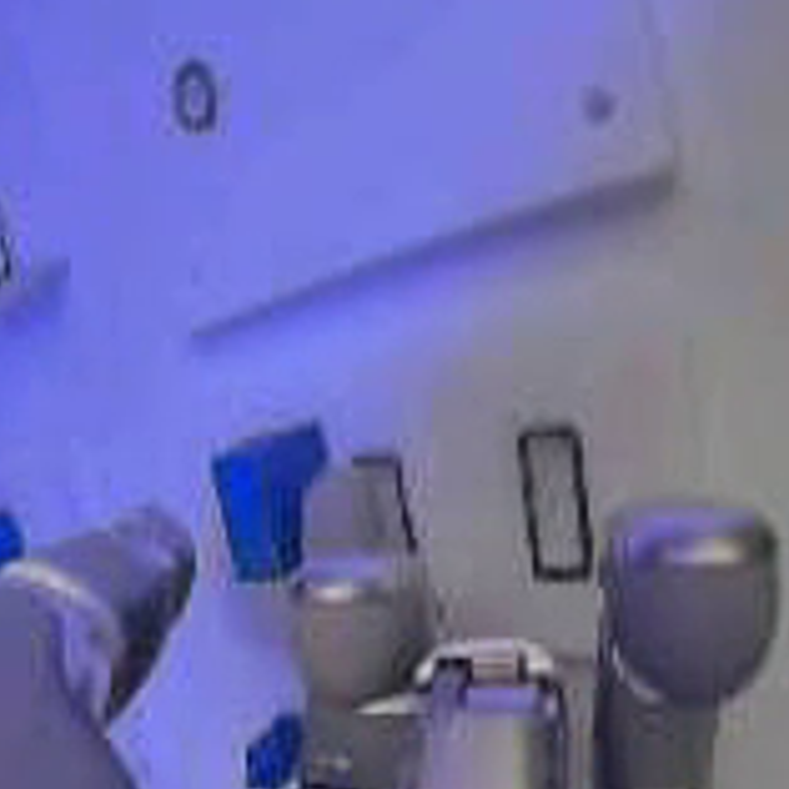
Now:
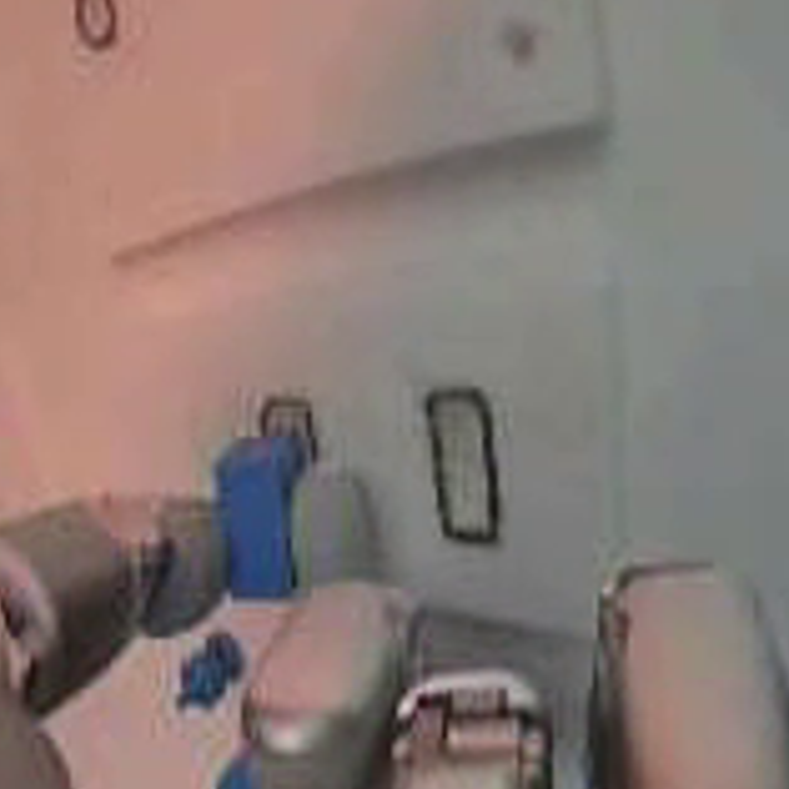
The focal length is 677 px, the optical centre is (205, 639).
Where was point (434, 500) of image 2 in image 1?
[525, 538]
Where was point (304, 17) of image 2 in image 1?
[400, 92]
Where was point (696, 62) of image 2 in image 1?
[746, 114]
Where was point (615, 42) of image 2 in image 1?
[676, 103]
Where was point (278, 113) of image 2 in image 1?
[375, 181]
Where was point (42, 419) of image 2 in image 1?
[109, 505]
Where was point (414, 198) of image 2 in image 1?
[500, 257]
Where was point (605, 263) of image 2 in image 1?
[677, 301]
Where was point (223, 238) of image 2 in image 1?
[312, 308]
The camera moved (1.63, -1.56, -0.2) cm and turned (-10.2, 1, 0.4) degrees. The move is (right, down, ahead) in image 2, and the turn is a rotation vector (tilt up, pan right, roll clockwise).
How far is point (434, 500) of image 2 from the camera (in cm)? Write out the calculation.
Same point in image 1: (525, 538)
Lens distortion: too large to triangulate
Depth ~ 11.7 cm
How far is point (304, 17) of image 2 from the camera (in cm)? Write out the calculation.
Same point in image 1: (400, 92)
Lens distortion: too large to triangulate
Depth ~ 8.8 cm
